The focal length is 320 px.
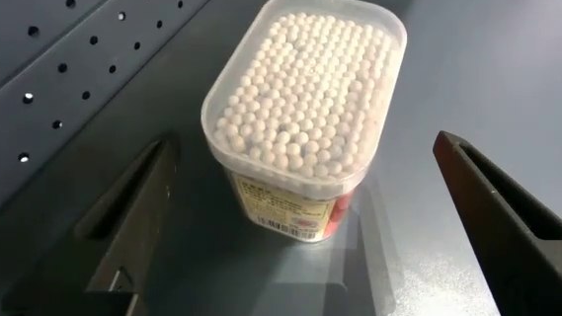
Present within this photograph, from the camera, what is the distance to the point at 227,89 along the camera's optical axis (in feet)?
0.39

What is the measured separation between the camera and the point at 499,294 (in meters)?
0.09

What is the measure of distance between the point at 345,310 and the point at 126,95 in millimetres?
190

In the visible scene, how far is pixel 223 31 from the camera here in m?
0.24

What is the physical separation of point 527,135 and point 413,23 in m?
0.11

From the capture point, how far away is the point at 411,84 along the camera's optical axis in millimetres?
215

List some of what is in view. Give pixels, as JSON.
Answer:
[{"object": "box", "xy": [305, 90]}]

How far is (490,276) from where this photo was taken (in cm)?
9.6

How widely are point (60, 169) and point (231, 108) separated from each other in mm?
146

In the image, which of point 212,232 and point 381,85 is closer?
point 381,85

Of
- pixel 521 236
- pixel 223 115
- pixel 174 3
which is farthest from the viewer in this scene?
pixel 174 3

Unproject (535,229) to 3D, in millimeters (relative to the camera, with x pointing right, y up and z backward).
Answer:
(72, -20, -90)

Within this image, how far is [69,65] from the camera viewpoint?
0.602 feet

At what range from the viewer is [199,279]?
0.549ft

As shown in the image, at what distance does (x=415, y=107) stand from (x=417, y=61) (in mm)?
38

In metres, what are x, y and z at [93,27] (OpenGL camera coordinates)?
(-0.108, 0.076, -0.187)

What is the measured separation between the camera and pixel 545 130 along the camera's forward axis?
7.99 inches

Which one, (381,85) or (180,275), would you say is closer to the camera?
(381,85)
